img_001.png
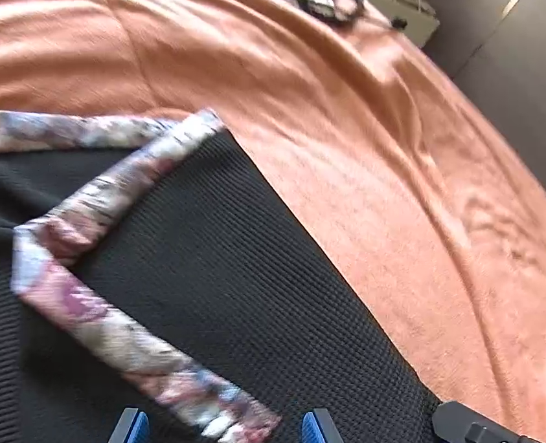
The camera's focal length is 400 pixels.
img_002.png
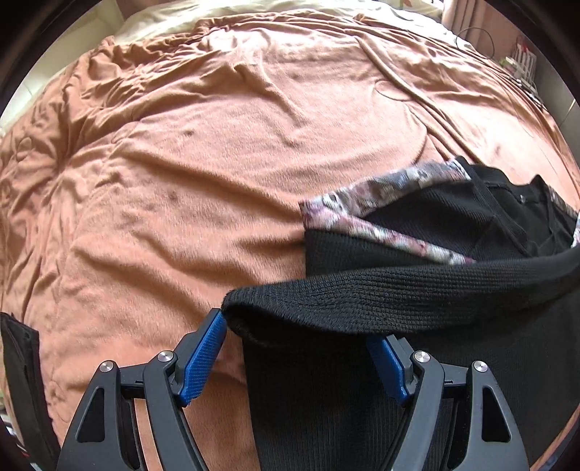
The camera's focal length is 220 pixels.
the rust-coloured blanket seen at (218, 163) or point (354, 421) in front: point (354, 421)
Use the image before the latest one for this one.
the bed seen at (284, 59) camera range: 28.9 cm
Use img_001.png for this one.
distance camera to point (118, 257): 15.7 cm
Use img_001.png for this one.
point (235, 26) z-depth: 28.2 cm
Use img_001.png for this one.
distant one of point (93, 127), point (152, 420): point (93, 127)
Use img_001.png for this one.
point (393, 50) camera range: 34.0 cm
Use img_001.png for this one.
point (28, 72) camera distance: 19.1 cm
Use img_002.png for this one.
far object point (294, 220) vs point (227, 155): point (227, 155)
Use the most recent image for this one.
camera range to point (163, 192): 16.5 cm
